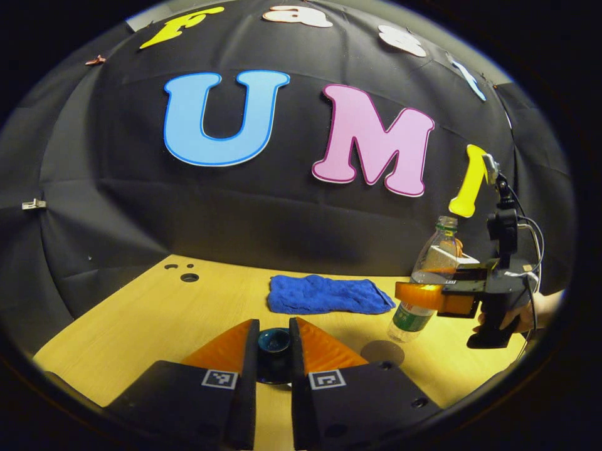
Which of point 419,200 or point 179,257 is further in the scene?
point 179,257

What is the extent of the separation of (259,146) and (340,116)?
0.22m

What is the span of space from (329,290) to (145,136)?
71.1 cm

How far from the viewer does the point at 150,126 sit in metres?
0.36

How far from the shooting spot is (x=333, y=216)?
1.803ft

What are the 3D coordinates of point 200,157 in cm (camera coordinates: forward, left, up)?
(42.0, 24.1, 19.5)

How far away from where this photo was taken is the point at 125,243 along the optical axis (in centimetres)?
47.6

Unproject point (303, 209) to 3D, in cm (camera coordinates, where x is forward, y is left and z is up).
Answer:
(53.3, -0.7, 4.9)

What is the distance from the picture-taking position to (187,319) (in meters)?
0.32

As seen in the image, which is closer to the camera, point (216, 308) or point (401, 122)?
point (216, 308)

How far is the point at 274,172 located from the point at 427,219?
52.2cm

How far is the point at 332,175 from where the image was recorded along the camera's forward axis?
49.1 cm

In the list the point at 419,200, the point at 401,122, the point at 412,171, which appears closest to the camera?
the point at 401,122

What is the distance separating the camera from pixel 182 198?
1.570 ft

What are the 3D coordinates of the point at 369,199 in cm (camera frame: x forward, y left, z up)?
(53.3, -19.3, 8.2)

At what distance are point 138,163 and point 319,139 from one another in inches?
19.89

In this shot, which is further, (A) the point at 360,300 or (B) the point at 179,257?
(B) the point at 179,257

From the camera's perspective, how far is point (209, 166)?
44.3 cm

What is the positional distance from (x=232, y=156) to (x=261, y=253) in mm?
334

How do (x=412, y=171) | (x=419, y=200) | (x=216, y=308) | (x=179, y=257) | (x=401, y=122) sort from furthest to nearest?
(x=179, y=257) → (x=419, y=200) → (x=412, y=171) → (x=401, y=122) → (x=216, y=308)

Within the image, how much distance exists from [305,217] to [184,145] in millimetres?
391

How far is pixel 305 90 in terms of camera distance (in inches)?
15.39

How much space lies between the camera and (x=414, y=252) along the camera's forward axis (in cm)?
63.6
